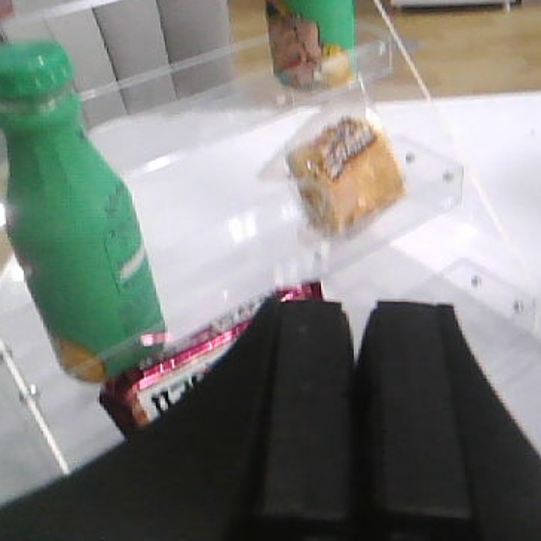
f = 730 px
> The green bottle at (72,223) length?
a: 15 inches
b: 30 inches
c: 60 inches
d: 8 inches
d: 8 inches
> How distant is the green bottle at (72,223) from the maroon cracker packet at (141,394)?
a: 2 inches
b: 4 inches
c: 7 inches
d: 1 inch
b: 4 inches
